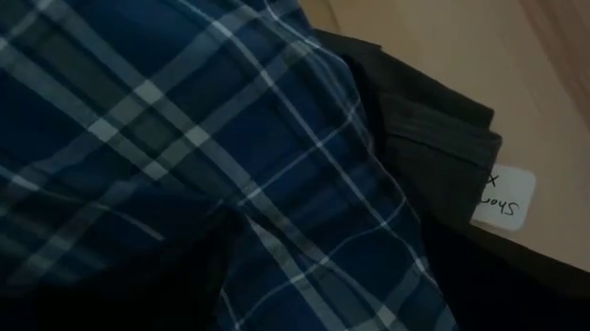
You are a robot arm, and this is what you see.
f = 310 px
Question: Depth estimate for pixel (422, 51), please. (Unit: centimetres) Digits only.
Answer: 21.6

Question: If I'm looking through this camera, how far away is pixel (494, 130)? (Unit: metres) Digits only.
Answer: 0.196

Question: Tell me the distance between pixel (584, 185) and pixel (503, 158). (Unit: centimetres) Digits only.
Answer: 4.5

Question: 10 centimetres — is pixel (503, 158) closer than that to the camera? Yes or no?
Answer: No

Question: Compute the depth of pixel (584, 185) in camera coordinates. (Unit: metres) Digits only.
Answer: 0.180

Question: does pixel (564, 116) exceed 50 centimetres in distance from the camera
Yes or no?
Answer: No

